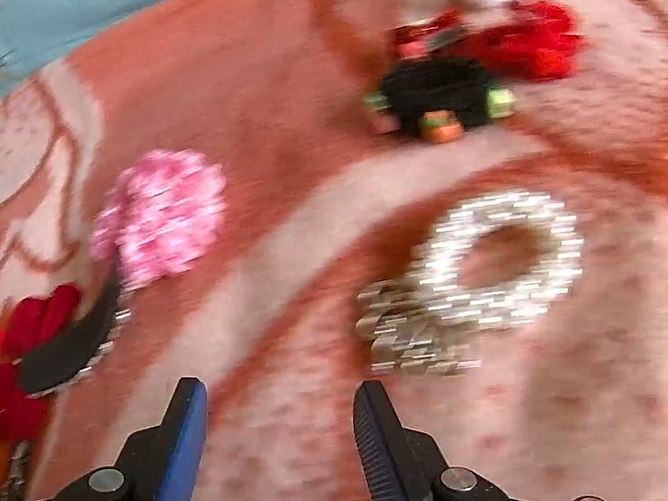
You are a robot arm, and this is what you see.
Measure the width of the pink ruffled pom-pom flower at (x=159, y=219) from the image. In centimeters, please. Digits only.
7.8

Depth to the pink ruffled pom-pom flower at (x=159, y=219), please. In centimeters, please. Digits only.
25.4

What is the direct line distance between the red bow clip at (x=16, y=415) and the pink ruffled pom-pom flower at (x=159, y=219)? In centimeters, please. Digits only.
16.7

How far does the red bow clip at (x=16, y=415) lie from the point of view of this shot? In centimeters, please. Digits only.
27.0

